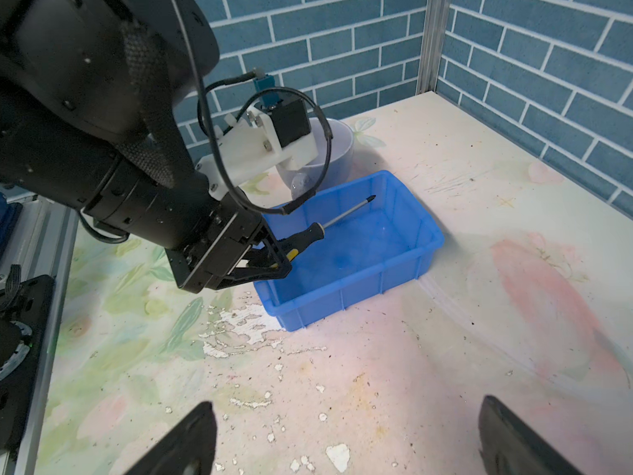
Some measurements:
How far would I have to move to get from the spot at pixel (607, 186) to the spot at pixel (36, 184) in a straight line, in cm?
About 62.8 centimetres, straight-line.

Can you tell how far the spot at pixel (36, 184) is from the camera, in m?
The spot at pixel (36, 184) sits about 0.142 metres away.

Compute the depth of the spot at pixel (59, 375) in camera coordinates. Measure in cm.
32.2 centimetres, roughly.

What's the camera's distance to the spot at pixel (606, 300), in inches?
11.5 inches, roughly.

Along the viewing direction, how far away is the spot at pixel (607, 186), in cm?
Roughly 39.5 centimetres from the viewpoint.

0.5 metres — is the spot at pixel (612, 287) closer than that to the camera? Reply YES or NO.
YES

